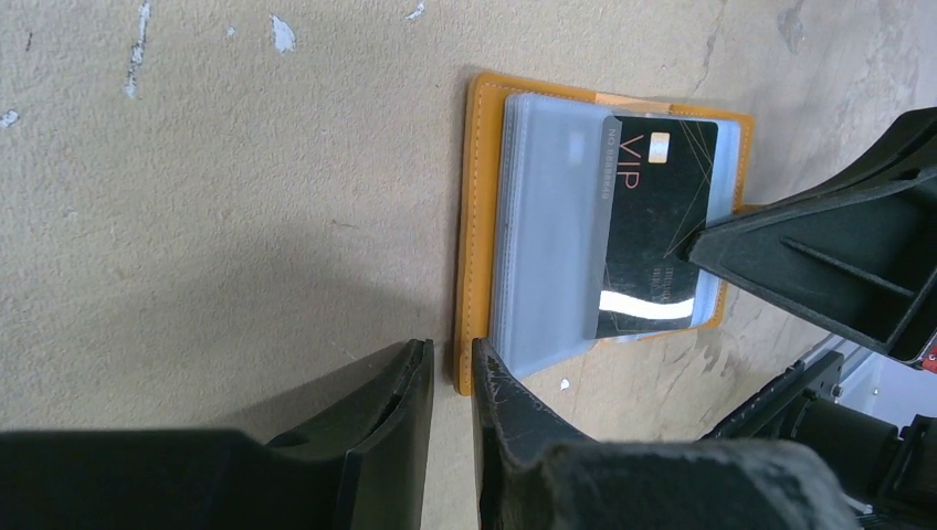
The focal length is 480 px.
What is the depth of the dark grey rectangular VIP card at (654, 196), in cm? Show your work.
Physical size ~ 8.6 cm
Edges: (643, 332), (661, 118)
Size in the image = sqrt((661 - 643)**2 + (332 - 118)**2) = 215 px
Depth = focal length * physical size / size in the image = 480 * 8.6 / 215 = 19.2 cm
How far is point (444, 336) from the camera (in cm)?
15.7
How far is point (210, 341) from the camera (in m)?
0.114
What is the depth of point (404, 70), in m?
0.128
